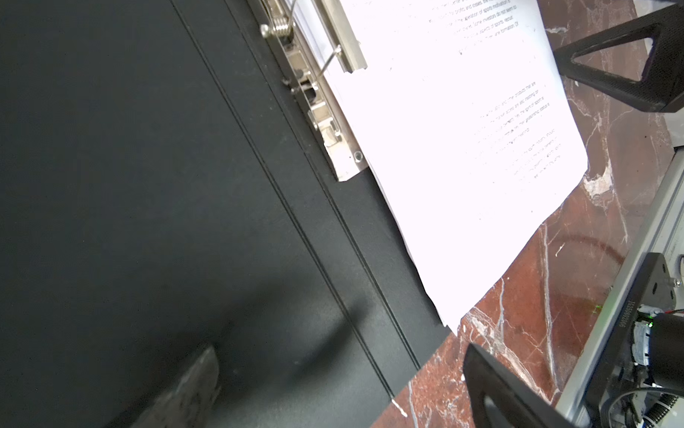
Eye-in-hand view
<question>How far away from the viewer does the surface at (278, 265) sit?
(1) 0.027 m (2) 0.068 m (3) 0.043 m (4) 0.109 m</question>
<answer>4</answer>
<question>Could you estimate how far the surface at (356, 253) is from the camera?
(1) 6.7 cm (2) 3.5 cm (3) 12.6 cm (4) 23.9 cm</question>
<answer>3</answer>
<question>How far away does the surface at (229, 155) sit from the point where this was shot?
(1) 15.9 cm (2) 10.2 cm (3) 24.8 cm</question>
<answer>2</answer>
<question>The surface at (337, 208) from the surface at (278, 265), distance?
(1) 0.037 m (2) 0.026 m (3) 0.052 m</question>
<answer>1</answer>
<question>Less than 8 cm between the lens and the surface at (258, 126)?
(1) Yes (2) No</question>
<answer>2</answer>
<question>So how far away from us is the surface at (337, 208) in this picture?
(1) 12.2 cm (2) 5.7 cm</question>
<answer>1</answer>
